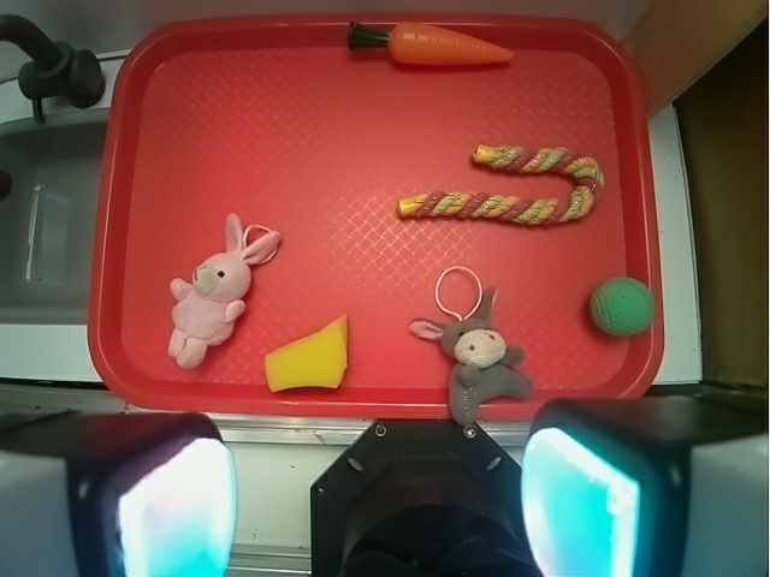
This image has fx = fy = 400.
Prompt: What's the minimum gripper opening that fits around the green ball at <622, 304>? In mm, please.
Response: Approximately 39 mm.

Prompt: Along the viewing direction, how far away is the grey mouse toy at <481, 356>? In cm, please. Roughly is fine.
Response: Approximately 24 cm.

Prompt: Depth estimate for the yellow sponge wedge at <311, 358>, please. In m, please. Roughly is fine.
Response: Approximately 0.26 m.

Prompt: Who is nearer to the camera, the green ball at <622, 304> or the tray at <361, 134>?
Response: The green ball.

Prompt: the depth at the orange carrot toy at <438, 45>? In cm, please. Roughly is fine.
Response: Approximately 29 cm.

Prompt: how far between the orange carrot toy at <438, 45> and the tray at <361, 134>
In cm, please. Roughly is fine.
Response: Approximately 9 cm.

